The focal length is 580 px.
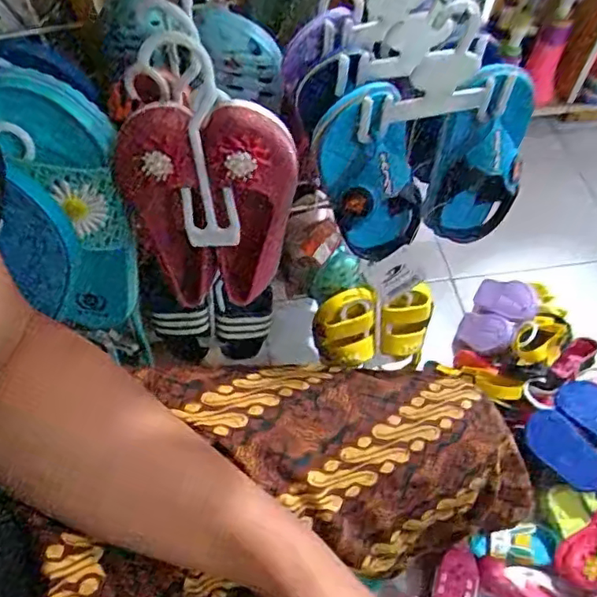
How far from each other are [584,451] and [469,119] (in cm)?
70.6

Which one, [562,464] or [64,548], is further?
[562,464]

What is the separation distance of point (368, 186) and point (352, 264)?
0.294 m

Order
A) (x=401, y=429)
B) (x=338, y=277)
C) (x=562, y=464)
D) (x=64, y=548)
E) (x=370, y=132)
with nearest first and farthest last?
(x=64, y=548) → (x=370, y=132) → (x=401, y=429) → (x=338, y=277) → (x=562, y=464)

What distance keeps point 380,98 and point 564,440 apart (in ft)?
2.450

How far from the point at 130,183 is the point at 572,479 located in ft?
2.699

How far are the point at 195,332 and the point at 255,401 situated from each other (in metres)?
0.320

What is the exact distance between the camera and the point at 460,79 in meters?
0.386

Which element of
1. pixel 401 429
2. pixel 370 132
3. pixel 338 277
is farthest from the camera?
pixel 338 277

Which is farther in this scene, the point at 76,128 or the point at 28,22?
the point at 28,22

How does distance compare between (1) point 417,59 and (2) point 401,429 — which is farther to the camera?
(2) point 401,429

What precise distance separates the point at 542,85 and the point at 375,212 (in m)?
1.182

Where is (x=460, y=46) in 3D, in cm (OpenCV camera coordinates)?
(10.1, -15.7, 36.3)

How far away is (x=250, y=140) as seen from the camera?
15.15 inches

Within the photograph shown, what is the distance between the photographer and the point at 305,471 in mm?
404

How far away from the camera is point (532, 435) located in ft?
3.074

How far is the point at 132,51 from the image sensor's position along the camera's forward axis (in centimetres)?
46.2

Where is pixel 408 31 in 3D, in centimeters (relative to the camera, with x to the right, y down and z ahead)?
(7.1, -17.2, 37.7)

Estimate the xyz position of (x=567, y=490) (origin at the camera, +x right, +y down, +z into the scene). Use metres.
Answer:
(0.421, 0.300, 0.911)

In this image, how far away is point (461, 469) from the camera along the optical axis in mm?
467

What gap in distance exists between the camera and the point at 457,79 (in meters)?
0.384

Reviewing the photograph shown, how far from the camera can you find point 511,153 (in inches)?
16.77

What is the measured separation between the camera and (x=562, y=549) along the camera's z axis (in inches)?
34.46
